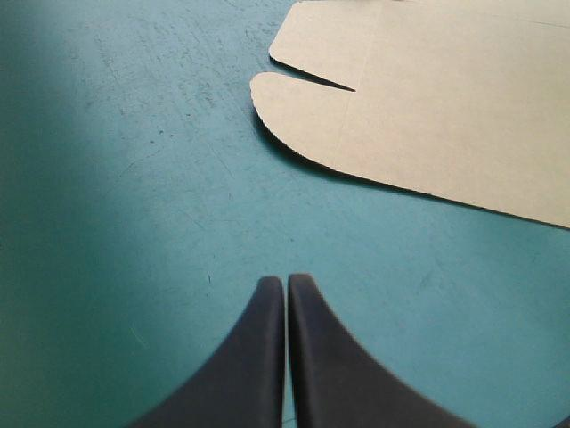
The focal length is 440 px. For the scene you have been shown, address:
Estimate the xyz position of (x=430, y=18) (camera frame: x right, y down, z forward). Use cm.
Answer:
(16.7, -19.6, 49.9)

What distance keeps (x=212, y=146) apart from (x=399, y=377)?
0.225 metres

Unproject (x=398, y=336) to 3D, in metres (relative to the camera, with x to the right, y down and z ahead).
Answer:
(0.072, 0.089, 0.274)

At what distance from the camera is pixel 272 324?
0.090m

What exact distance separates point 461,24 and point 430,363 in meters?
0.382

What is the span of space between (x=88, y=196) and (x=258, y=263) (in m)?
0.144

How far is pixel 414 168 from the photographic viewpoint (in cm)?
35.9

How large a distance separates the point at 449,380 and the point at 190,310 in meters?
0.162

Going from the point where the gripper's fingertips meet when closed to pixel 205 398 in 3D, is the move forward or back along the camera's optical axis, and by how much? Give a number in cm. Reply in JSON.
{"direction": "back", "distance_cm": 5.4}

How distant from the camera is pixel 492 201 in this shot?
339mm

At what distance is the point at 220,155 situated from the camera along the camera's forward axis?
1.203ft

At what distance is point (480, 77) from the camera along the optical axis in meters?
0.433

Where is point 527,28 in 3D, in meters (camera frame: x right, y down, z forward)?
(0.268, -0.178, 0.485)

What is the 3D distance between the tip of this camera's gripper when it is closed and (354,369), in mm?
48

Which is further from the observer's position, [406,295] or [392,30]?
[392,30]

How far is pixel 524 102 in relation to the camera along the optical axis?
16.10 inches

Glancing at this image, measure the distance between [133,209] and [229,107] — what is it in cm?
13.2

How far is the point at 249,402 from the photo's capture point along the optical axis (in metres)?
0.064

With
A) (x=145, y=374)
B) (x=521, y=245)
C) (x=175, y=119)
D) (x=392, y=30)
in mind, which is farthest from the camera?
(x=392, y=30)

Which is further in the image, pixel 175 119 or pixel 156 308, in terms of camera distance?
pixel 175 119

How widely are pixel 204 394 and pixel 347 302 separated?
0.231 metres

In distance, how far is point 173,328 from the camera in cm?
27.7

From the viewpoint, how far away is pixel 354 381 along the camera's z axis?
2.74 inches

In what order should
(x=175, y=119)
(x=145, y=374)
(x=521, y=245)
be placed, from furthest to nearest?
(x=175, y=119)
(x=521, y=245)
(x=145, y=374)

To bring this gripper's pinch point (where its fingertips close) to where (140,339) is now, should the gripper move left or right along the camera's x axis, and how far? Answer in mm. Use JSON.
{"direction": "left", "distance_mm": 88}

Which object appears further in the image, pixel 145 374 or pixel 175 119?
pixel 175 119

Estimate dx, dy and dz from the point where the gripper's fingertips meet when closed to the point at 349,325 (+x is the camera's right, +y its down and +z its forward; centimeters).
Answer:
(4.1, 5.2, 15.8)
